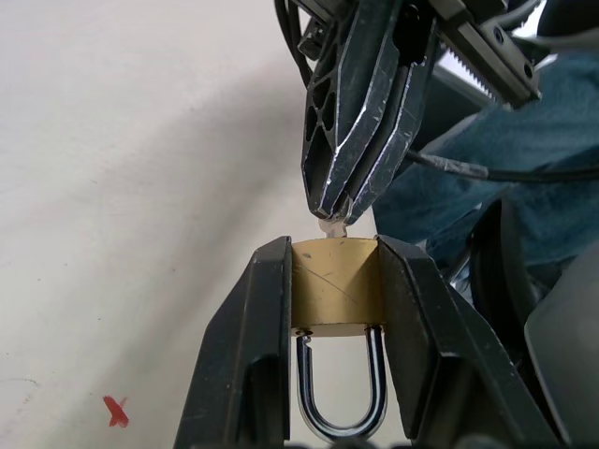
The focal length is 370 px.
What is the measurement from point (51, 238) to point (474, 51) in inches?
8.29

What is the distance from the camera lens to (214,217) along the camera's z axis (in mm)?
240

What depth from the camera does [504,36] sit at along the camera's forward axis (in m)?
0.12

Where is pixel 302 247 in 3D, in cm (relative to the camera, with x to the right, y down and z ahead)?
(0.1, 0.6, 9.3)

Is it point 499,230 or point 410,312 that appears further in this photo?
point 499,230

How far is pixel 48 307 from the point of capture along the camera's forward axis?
0.17 m

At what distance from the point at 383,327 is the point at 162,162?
8.19 inches

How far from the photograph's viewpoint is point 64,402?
6.07 inches

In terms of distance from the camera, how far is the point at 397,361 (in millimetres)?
76

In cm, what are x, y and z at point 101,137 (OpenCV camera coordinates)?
(-13.0, -5.7, 24.0)

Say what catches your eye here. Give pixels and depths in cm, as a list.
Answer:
- brass padlock [335,285]: 8.7 cm

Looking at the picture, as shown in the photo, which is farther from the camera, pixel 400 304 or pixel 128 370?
pixel 128 370

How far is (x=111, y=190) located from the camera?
222 millimetres

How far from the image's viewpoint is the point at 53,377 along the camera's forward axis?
6.20 inches

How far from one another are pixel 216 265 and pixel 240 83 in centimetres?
18.9

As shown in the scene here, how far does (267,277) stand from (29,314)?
15.1 centimetres

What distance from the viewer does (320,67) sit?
10.6 centimetres

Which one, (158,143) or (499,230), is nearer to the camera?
(158,143)
